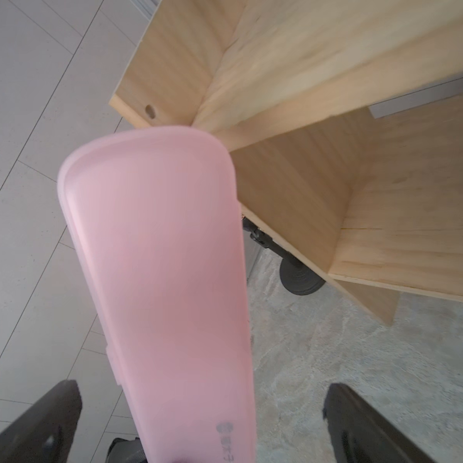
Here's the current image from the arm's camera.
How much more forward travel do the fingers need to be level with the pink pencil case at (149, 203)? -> around 4.8 centimetres
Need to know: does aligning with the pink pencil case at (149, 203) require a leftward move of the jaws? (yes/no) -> yes
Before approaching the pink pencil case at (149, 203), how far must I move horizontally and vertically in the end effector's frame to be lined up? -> 2.4 centimetres to the left / 5.2 centimetres up
